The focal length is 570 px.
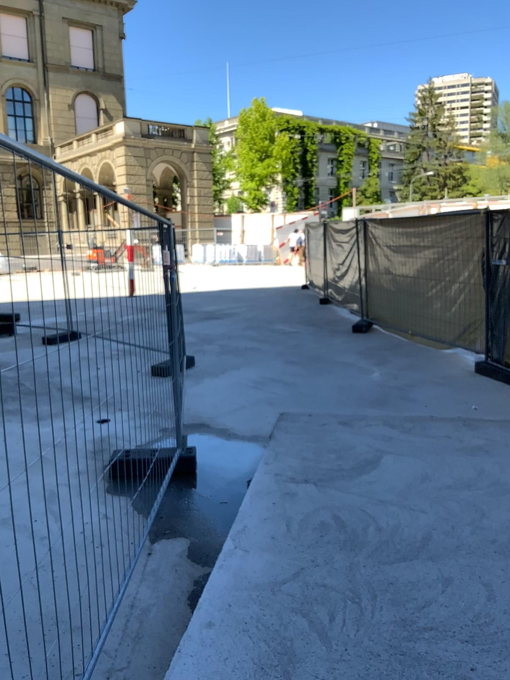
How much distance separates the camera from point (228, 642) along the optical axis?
2.26 meters

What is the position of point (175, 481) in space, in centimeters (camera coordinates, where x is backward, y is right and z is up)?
(-433, -61, -108)

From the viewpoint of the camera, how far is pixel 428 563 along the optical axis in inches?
112

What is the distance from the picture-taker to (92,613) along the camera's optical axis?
272cm

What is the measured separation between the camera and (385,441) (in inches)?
188

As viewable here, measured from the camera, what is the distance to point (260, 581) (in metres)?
2.70

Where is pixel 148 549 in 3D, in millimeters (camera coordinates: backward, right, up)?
(-3383, -634, -1252)

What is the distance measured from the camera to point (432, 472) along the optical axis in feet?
13.4

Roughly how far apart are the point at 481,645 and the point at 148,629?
1451 mm

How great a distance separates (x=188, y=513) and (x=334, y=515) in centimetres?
102

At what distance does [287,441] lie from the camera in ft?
16.0

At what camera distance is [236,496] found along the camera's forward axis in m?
4.03

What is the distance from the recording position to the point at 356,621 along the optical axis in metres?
2.39

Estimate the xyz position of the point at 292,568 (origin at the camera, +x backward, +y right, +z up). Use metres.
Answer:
(-2.82, 0.18, -1.13)
